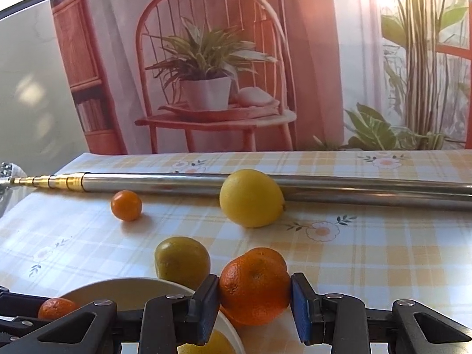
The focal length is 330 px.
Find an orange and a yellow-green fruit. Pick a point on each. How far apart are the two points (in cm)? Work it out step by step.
Orange: pixel (254, 282), depth ≈ 12.5 cm
Yellow-green fruit: pixel (251, 199), depth ≈ 29.8 cm
Offset in the image plane ≈ 3.5 cm
Depth offset = 29.8 − 12.5 = 17.3 cm
Distance = √(offset in the image plane² + depth offset²) = √(3.5² + 17.3²) = 17.7 cm
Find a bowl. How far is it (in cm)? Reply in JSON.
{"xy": [129, 293], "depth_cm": 23.8}
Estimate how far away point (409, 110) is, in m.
0.620
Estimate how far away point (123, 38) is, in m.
0.752
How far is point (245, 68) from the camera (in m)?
0.707
